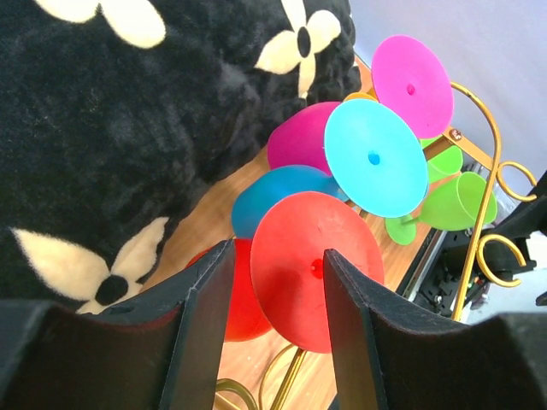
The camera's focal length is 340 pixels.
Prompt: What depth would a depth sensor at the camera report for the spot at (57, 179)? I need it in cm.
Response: Depth: 24.9 cm.

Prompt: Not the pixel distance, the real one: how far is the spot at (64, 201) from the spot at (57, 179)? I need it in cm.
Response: I get 1.7 cm.

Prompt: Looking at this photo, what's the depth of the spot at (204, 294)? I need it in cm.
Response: 9.2 cm, roughly.

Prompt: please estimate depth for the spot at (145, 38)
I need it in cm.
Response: Approximately 26.9 cm.

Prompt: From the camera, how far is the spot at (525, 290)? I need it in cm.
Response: 73.2 cm or so.

